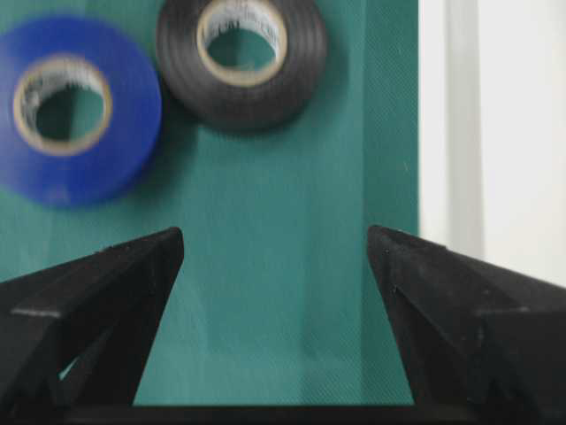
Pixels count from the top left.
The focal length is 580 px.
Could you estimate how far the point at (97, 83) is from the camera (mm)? 219 millimeters.
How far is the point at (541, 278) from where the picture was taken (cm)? Somewhere near 24.3 centimeters.
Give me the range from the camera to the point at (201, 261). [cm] Close to 23.2 centimeters.
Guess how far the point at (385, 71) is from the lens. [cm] I'd say 25.2 centimeters.
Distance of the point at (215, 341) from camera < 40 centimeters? yes
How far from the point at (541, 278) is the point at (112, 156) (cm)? Just about 18.2 centimeters.
